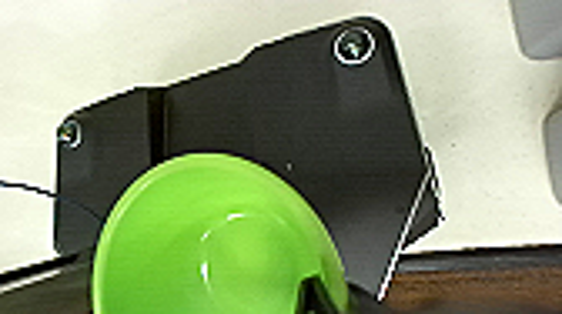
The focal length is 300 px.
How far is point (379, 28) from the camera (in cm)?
42.0
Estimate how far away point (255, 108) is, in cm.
45.8
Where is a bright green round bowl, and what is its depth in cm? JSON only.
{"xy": [215, 242], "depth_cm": 16.7}
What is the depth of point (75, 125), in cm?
57.4
